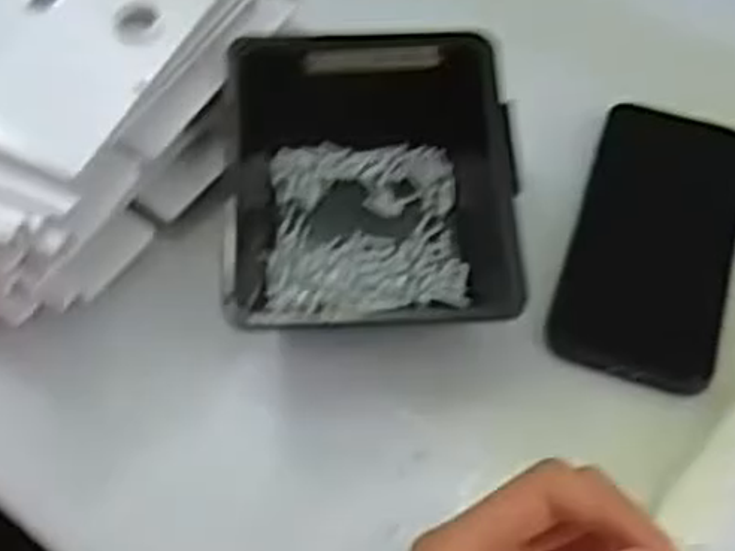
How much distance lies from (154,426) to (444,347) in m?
0.126

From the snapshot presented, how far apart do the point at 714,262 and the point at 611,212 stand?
51mm

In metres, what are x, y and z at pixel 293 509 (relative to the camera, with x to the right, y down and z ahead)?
(-0.030, 0.094, 0.444)

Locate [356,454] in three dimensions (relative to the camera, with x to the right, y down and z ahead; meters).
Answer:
(-0.005, 0.074, 0.455)

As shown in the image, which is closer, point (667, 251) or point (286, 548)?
point (286, 548)

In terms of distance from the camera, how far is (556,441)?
1.477ft

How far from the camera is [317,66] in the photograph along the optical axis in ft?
1.611

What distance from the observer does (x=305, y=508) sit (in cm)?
44.4

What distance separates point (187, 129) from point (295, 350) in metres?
0.110

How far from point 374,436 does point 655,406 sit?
0.118 m

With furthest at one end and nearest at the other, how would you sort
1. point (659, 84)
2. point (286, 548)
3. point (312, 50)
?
point (659, 84) → point (312, 50) → point (286, 548)

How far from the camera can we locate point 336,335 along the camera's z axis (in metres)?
0.473

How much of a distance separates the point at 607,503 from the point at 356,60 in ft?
0.798

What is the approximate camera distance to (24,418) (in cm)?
44.9

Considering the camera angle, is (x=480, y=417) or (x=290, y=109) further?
(x=290, y=109)

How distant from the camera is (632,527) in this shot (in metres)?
0.330

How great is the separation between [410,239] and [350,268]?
32mm

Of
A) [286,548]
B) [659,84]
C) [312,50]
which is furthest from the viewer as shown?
[659,84]

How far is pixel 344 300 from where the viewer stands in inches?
18.62

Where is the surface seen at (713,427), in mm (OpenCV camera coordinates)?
(142, 62, 449)

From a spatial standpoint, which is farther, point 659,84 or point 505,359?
point 659,84

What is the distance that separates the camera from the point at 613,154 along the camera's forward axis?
1.698ft

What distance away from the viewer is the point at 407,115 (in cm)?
52.5
